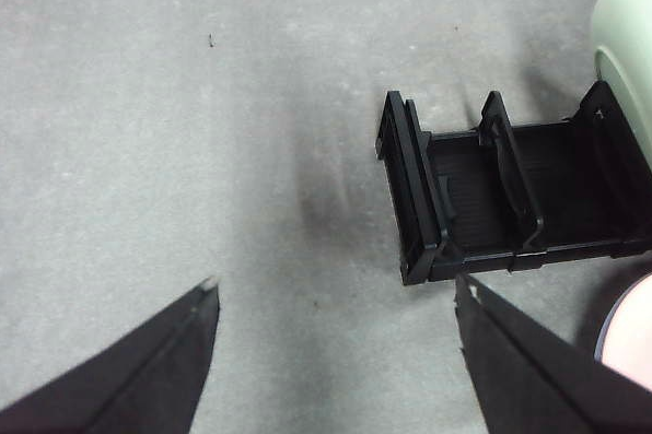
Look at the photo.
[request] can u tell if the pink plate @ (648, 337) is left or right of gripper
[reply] right
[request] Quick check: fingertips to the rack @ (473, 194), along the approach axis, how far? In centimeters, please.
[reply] 26.2 centimeters
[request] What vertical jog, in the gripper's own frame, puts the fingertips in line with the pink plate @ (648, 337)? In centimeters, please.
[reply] down: 15.9 centimeters
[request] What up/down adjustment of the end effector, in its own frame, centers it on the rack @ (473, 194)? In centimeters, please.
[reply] down: 8.5 centimeters
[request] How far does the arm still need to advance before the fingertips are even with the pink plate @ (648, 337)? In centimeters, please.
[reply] 18.1 centimeters
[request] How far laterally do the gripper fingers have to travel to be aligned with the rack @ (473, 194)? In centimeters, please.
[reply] right: 10.7 centimeters
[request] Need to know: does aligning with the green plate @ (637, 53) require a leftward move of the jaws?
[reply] no
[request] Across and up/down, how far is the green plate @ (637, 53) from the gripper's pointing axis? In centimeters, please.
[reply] right: 16.2 centimeters and up: 3.7 centimeters
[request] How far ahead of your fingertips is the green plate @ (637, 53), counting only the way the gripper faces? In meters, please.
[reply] 0.174 meters
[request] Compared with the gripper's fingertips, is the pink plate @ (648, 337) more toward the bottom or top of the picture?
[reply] bottom
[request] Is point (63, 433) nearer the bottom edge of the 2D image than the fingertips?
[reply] yes
